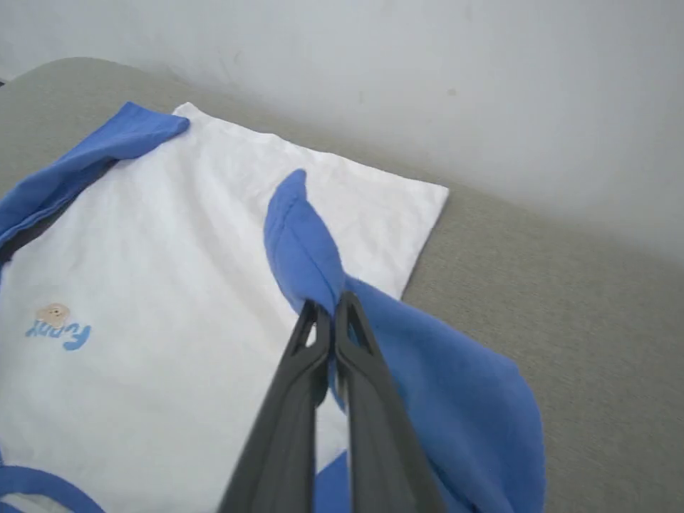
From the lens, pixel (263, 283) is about 305 millimeters away.
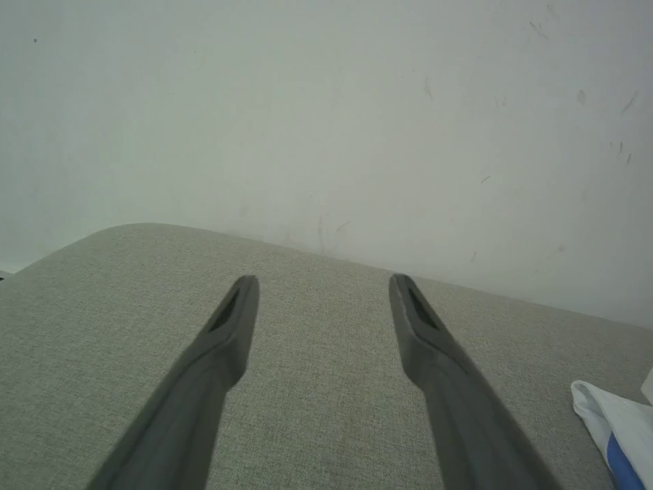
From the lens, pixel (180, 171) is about 537 millimeters away.
